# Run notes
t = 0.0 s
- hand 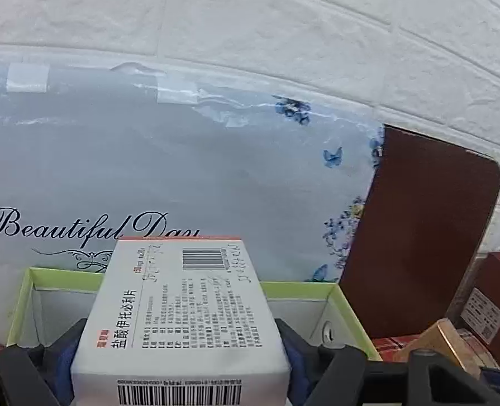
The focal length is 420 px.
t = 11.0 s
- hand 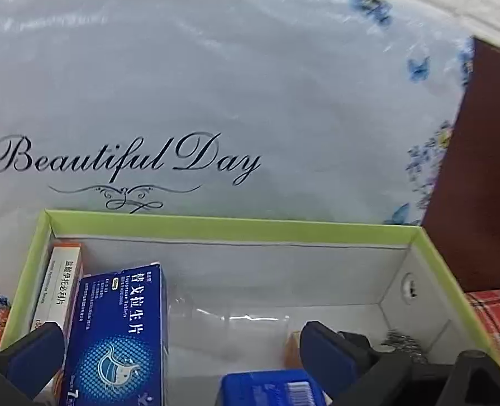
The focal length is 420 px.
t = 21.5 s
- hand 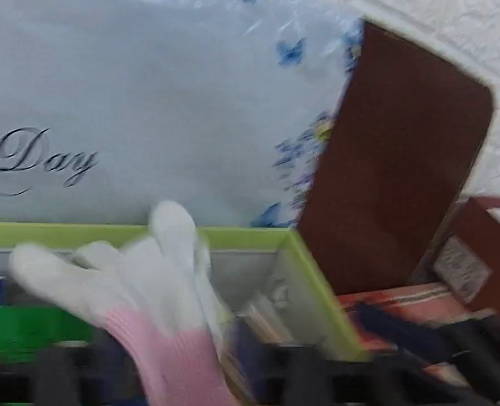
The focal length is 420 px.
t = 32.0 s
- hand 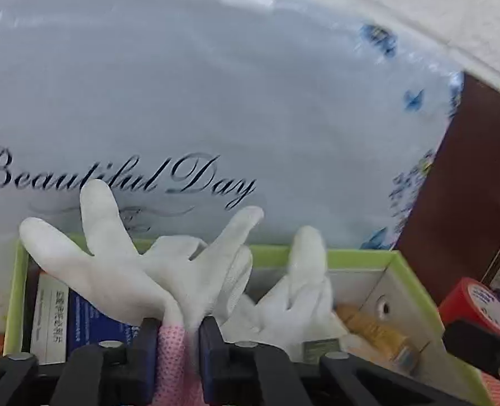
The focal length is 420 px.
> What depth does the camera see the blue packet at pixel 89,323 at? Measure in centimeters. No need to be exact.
21 centimeters
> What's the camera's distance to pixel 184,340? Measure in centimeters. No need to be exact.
13 centimeters
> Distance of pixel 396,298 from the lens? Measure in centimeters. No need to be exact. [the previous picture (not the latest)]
41 centimeters
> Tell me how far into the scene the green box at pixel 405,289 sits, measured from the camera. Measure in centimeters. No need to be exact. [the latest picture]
30 centimeters
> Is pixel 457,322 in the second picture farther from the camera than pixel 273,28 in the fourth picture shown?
yes
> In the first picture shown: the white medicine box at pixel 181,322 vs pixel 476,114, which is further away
pixel 476,114
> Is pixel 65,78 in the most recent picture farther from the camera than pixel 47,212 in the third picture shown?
no
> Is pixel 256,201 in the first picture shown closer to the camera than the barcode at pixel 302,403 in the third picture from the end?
no
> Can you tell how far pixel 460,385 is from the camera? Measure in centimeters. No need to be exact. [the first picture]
8 centimeters
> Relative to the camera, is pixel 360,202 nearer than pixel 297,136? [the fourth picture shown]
no
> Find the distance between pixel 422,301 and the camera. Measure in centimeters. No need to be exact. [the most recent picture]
29 centimeters
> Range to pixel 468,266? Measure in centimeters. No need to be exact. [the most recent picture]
43 centimeters
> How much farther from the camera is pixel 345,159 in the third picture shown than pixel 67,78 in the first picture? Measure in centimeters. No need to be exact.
5 centimeters
